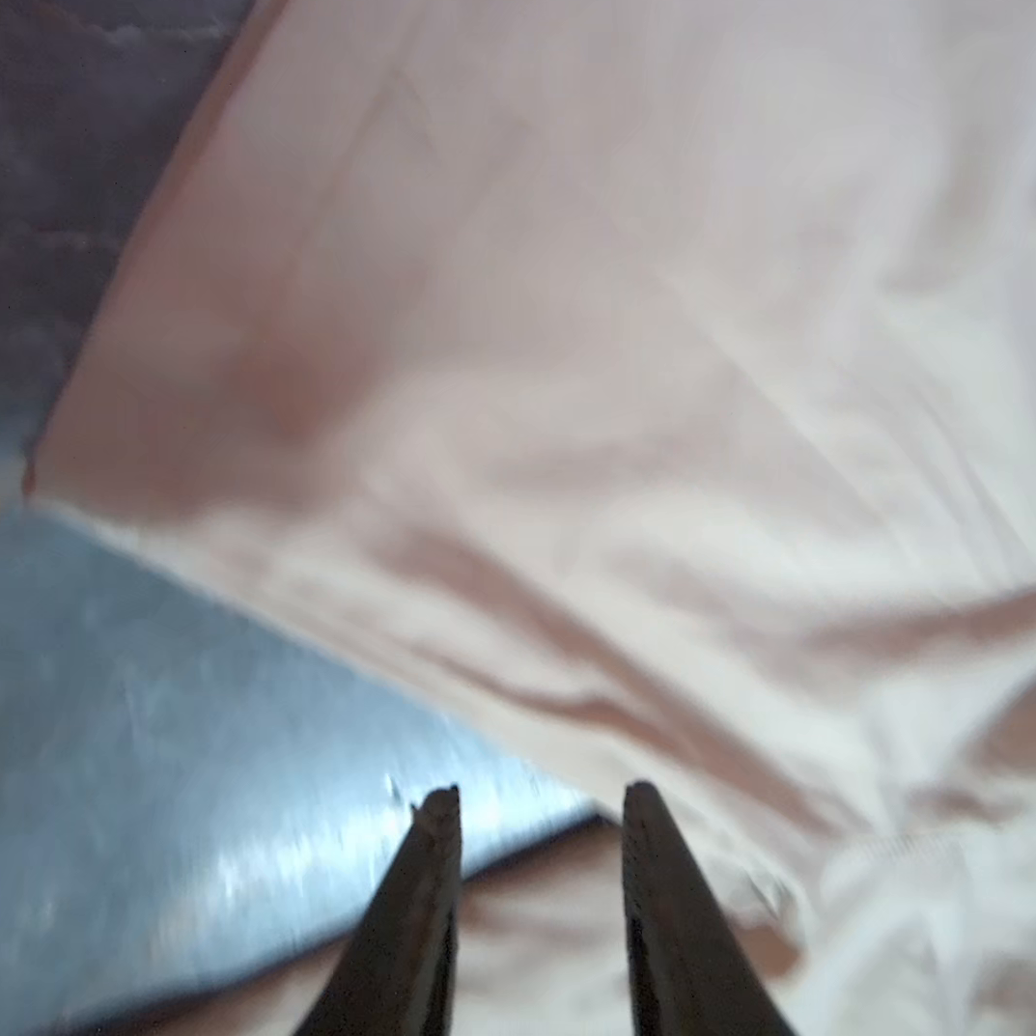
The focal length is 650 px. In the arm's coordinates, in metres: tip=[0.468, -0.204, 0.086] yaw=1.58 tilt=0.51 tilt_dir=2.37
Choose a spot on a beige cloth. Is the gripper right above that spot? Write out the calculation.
Beige cloth: at (752, 333)
Spot straight below the gripper: (426, 635)
Error right in the picture ≈ 0.093 m
Error up in the picture ≈ 0.071 m
Picture right, in the arm's axes = (cos(yaw), sin(yaw)) = (cos(1.58), sin(1.58)) = (-0.009, 1.000)
Picture up, in the arm's axes = (-sin(yaw), cos(yaw)) = (-1.000, -0.009)
Move = error right × picture right + error up × picture up = 0.093 × (-0.009, 1.000) + 0.071 × (-1.000, -0.009) = (-0.072, 0.092) m
New position = tip + move = (0.468, -0.204) + (-0.072, 0.092) = (0.396, -0.112) m
Length of the move = √((-0.072)² + 0.092²) = 0.117 m
Lined up (within 0.02 m)? 0.117 ≥ 0.02, so no
